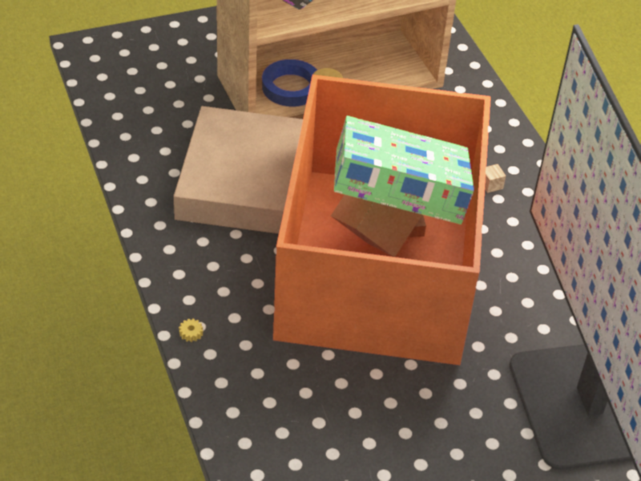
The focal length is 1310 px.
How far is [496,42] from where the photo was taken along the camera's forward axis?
391.6 centimetres

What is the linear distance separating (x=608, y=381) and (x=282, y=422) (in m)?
0.49

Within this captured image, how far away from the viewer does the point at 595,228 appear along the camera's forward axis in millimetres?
1868

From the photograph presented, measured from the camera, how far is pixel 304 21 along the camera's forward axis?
7.598 ft

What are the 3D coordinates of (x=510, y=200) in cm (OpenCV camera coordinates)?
(34.0, -7.2, 233.6)

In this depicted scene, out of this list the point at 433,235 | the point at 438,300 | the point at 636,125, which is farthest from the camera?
the point at 636,125

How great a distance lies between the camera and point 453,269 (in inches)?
75.50

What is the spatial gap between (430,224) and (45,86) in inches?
68.63

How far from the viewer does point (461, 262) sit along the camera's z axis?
222.3 cm

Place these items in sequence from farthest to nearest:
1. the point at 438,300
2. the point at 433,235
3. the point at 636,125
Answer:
the point at 636,125, the point at 433,235, the point at 438,300

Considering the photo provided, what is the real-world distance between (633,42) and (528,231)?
1.85 meters

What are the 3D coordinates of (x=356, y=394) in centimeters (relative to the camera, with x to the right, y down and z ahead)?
(5.6, 23.9, 202.6)

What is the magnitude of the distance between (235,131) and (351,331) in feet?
1.59

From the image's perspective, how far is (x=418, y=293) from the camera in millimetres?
1966

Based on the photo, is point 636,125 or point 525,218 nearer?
point 525,218

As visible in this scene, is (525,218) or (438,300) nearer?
(438,300)

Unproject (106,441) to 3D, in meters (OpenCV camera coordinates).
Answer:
(-0.471, 0.441, 2.880)

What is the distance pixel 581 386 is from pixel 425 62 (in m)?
0.81

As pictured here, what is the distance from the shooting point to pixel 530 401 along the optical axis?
202.2 centimetres

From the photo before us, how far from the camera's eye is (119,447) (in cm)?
287.0

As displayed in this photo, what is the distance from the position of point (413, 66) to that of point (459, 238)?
0.45 meters

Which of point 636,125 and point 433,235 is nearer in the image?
point 433,235

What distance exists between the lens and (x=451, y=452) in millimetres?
1962
